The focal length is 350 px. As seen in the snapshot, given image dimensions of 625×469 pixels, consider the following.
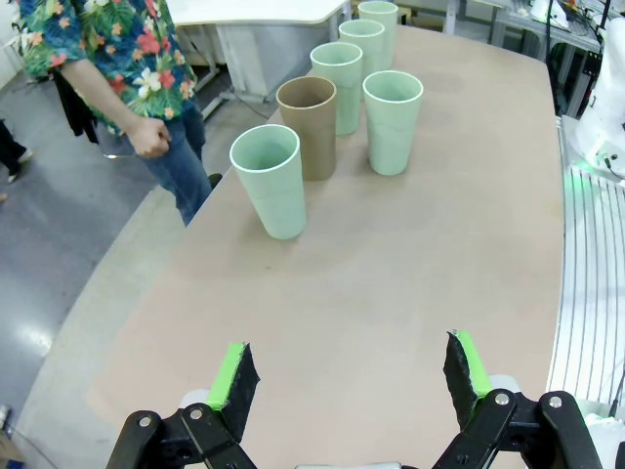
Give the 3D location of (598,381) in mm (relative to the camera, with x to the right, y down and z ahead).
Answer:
(533, 264, 469)

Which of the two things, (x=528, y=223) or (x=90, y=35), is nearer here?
(x=528, y=223)

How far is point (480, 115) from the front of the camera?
2.186 feet

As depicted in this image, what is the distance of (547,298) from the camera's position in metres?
0.440

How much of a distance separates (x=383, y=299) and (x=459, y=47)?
0.794 metres

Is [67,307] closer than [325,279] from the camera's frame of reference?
No

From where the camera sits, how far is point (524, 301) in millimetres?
443

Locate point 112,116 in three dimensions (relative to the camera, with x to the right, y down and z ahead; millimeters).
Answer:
(-459, -282, 687)

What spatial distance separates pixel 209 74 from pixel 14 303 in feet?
7.314

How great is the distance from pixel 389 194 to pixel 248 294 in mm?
275

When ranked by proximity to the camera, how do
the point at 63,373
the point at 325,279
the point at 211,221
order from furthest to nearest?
the point at 63,373 > the point at 211,221 > the point at 325,279

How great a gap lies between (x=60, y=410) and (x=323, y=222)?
5.405ft

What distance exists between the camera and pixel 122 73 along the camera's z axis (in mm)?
700

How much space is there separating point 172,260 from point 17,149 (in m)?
3.100

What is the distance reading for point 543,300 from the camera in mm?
439

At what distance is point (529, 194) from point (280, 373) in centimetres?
50.5

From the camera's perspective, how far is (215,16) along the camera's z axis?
1.185m

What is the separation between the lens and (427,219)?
21.13 inches

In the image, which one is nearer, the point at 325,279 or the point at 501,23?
the point at 325,279

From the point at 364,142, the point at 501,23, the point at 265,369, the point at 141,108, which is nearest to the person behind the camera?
the point at 265,369

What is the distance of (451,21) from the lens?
5.587 feet

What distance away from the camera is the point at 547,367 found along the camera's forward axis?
38.6 centimetres

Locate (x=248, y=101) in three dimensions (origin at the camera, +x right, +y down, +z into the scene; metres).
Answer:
(-0.457, -0.978, 2.335)
